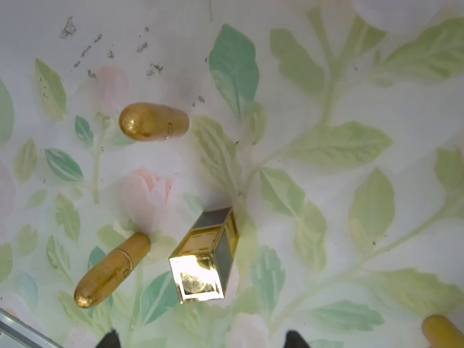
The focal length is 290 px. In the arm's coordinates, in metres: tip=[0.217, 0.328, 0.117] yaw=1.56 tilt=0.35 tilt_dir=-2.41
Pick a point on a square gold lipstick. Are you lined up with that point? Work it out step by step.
Square gold lipstick: pixel (204, 254)
Where the gripper would land: (223, 278)
Error right in the picture ~ -0.009 m
Error up in the picture ~ 0.009 m
Picture right, in the arm's axes = (cos(yaw), sin(yaw)) = (cos(1.56), sin(1.56)) = (0.011, 1.000)
Picture up, in the arm's axes = (-sin(yaw), cos(yaw)) = (-1.000, 0.011)
Move = error right * picture right + error up * picture up = -0.009 * (0.011, 1.000) + 0.009 * (-1.000, 0.011) = (-0.009, -0.009) m
Target = tip + move = (0.217, 0.328) + (-0.009, -0.009) = (0.208, 0.319) m
Distance to move = sqrt((-0.009)**2 + (-0.009)**2) = 0.013 m
Lined up (within 0.02 m)? 0.013 < 0.02, so yes
